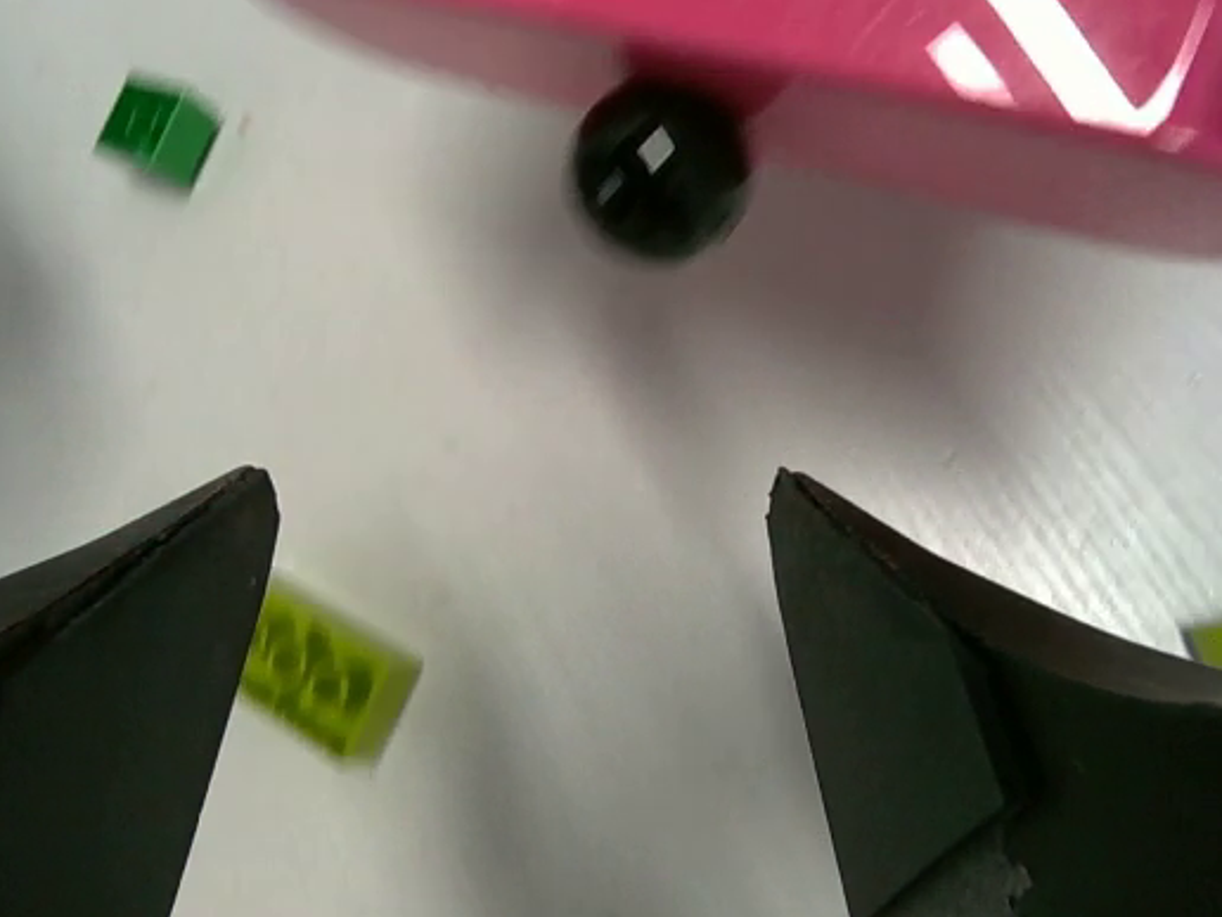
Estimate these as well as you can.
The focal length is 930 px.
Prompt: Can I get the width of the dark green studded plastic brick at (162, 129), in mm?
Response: 38

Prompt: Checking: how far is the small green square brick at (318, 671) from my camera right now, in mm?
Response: 271

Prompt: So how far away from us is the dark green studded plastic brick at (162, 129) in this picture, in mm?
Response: 344

